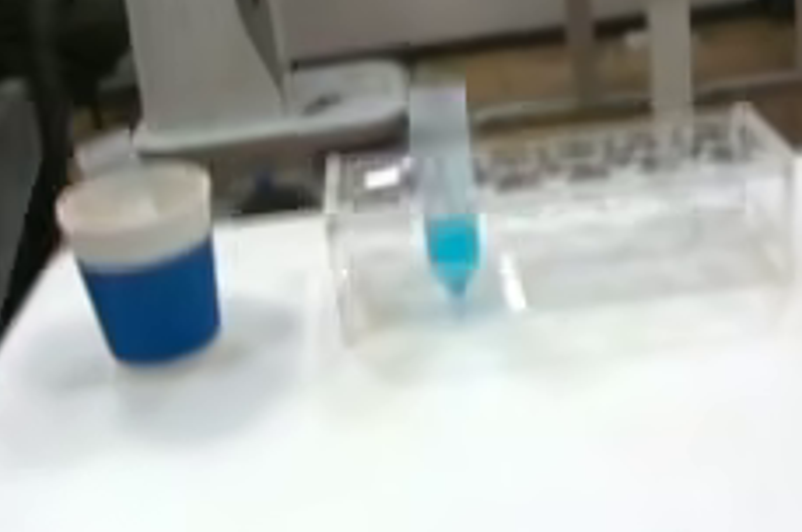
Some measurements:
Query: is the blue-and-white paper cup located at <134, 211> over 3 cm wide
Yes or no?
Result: yes
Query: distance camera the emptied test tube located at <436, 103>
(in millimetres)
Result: 558 mm
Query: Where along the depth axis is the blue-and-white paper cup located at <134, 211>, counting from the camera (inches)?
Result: 22.9 in
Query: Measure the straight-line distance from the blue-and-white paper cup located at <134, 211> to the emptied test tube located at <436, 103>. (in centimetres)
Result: 16.5 cm
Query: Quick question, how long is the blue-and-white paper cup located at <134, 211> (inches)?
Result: 4.0 in
